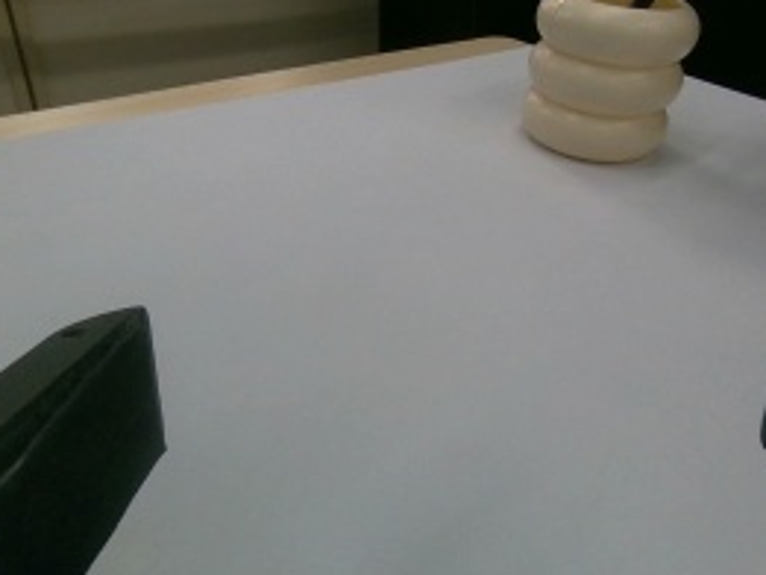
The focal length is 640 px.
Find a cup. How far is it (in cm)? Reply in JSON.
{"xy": [608, 51], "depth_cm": 38.7}
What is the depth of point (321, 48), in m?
1.811
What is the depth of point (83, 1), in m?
1.372
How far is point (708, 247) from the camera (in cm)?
35.1
